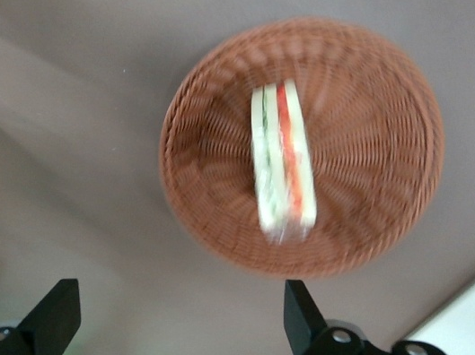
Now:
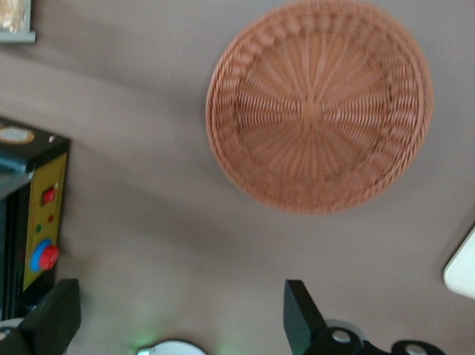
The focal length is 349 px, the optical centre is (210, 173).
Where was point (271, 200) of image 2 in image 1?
[223, 250]
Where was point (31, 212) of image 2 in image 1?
out of view
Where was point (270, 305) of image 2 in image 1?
[199, 350]
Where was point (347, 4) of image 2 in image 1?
[370, 39]
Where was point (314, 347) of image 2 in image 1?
on the gripper
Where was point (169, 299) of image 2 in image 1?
[83, 325]
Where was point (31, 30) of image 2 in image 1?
out of view
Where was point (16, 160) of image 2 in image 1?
out of view
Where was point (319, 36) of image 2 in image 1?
[323, 67]
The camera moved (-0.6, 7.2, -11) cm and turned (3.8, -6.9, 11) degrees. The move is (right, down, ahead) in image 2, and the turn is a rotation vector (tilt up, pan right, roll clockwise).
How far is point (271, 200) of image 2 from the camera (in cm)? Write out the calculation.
Match in image 1: (223, 250)
Lens distortion: small
Without the rotation = (223, 250) rotated by (-3.8, 6.9, -11) degrees = (283, 268)
Shift in y = 268 − 200 = 68 px
Pixels from centre = 268 − 173 = 95 px
Depth = (focal length × move down − pixels from centre × move ahead) ÷ shift = (349 × 7.2 − 95 × (-11)) ÷ 68 = (2512.8 − (-1045)) ÷ 68 = 3557.8 ÷ 68 = 52.3 cm
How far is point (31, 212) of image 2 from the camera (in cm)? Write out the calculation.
Match in image 1: out of view, so can't triangulate
Depth ≈ 54.0 cm
